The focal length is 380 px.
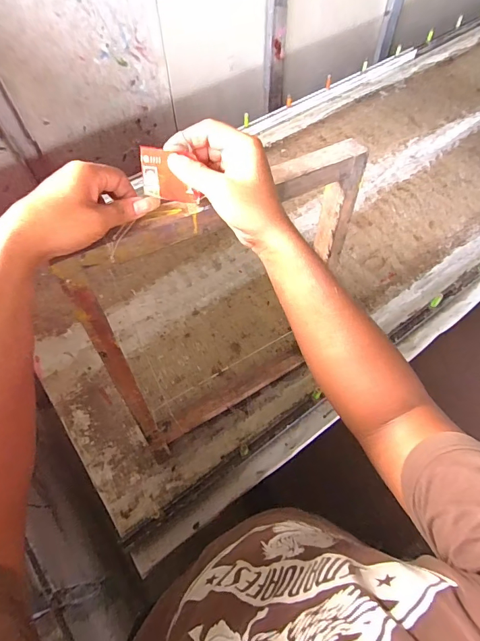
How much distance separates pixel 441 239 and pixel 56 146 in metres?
1.23

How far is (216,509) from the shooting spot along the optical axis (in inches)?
28.21

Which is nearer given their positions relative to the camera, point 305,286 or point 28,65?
point 305,286

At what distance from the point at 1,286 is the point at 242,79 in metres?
1.50

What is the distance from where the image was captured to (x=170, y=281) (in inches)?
38.32

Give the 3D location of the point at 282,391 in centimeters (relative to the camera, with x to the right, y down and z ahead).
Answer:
(9.1, 15.0, 81.3)

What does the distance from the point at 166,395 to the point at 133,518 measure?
24.0 centimetres

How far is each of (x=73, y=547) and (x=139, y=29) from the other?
151.7 cm

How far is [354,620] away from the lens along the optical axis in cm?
26.7

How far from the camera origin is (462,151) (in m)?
1.17

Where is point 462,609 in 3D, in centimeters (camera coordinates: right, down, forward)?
(14.1, 18.3, 24.2)

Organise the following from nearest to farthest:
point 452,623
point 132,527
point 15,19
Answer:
1. point 452,623
2. point 132,527
3. point 15,19

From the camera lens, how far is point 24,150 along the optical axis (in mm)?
1213

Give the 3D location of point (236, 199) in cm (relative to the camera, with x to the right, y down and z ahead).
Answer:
(-0.3, -11.2, 35.5)

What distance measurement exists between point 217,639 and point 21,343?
0.29 m

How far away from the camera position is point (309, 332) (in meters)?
0.41

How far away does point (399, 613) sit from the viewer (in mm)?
262

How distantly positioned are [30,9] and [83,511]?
1.35 meters

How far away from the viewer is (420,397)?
1.297ft

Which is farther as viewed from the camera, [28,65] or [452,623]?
[28,65]

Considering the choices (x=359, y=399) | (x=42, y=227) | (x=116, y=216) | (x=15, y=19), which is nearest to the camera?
(x=42, y=227)

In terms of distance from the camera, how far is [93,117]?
1303 millimetres

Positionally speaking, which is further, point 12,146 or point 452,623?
point 12,146
